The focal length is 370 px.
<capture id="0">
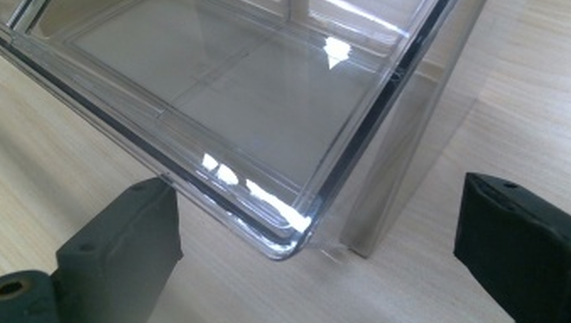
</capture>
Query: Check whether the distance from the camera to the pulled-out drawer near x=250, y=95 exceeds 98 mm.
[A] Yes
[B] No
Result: [A] Yes
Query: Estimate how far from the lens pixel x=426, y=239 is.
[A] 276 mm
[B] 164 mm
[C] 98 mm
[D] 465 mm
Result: [B] 164 mm
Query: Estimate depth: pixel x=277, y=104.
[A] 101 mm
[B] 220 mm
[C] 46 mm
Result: [B] 220 mm
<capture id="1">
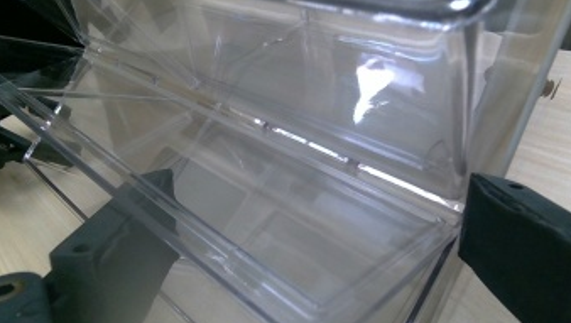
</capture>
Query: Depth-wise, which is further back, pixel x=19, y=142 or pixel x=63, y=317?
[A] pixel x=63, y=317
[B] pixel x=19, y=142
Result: [B] pixel x=19, y=142
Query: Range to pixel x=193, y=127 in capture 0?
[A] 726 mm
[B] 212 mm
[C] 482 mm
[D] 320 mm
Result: [B] 212 mm
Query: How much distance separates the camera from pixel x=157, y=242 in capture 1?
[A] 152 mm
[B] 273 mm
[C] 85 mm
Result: [C] 85 mm
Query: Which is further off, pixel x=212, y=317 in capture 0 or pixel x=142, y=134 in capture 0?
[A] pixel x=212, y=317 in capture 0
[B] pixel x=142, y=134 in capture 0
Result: [A] pixel x=212, y=317 in capture 0
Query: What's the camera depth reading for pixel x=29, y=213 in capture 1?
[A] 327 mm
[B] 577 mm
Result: [A] 327 mm
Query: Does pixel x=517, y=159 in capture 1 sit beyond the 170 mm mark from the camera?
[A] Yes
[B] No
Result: [A] Yes
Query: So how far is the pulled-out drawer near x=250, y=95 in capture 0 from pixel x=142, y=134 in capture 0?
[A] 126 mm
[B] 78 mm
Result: [A] 126 mm
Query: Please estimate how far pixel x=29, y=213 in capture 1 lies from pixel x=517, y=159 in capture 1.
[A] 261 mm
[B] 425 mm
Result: [B] 425 mm
